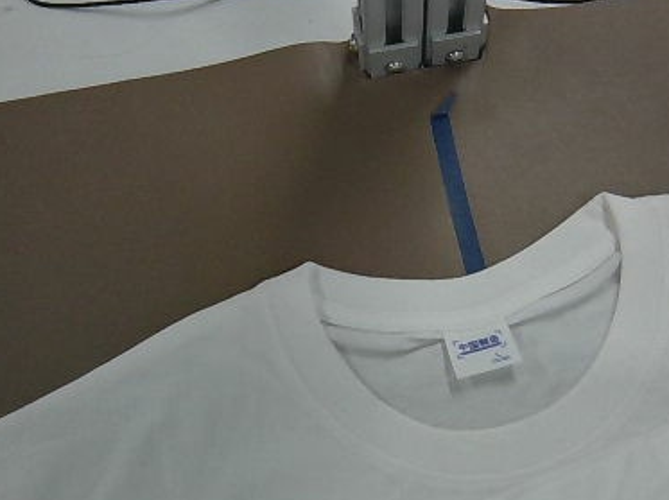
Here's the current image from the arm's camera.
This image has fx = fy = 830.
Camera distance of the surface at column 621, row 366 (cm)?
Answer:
37.4 centimetres.
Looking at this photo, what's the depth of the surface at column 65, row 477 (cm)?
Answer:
36.9 centimetres.
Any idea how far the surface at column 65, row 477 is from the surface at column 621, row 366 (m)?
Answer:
0.255 metres.
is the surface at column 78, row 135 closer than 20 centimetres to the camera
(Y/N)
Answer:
N.
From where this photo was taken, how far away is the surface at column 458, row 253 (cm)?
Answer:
40.5 centimetres.
